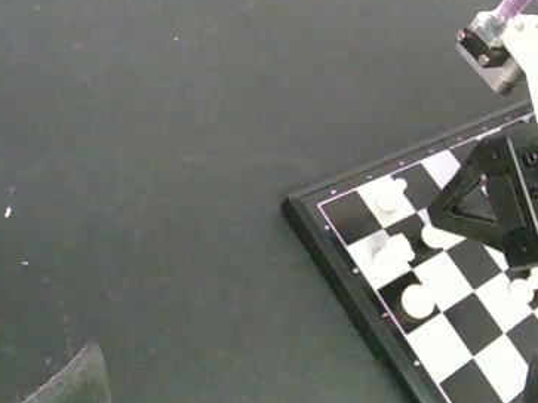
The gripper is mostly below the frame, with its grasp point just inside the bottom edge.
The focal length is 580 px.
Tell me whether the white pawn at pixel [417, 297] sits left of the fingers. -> nope
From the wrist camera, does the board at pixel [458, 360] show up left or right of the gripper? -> right
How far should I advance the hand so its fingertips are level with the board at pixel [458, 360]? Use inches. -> about 7.5 in
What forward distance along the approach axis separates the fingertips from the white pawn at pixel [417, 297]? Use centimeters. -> about 21.3 cm
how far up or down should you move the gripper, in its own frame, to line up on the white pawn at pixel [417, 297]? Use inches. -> 5.4 in down
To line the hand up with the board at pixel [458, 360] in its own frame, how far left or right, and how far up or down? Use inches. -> 3.2 in right and 6.6 in down
